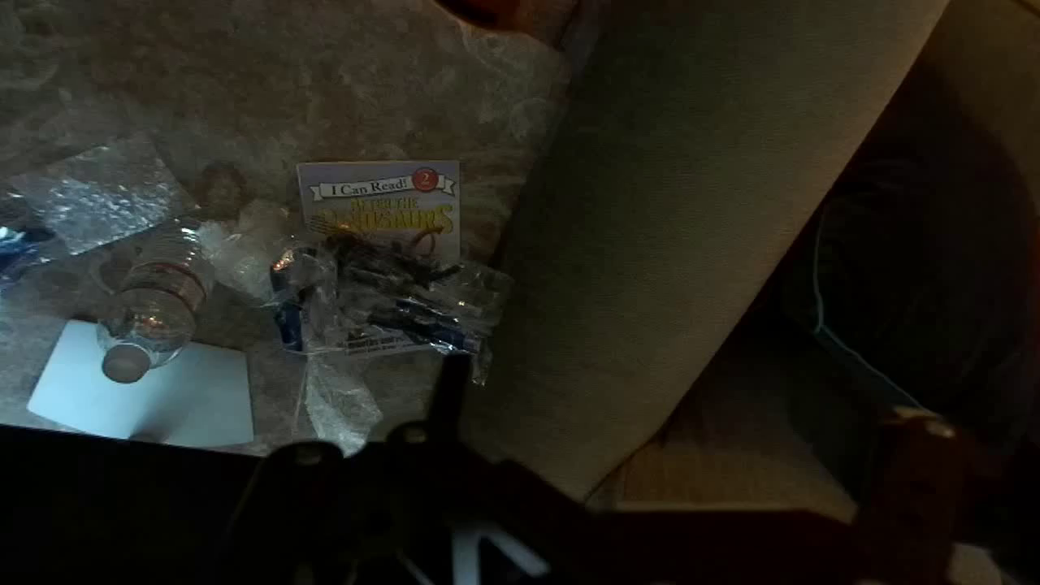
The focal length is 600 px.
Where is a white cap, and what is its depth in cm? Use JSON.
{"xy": [127, 362], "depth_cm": 42.8}
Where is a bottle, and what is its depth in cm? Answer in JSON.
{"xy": [146, 323], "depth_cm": 45.6}
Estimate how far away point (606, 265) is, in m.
0.541
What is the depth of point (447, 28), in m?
0.535
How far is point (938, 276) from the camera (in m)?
0.599
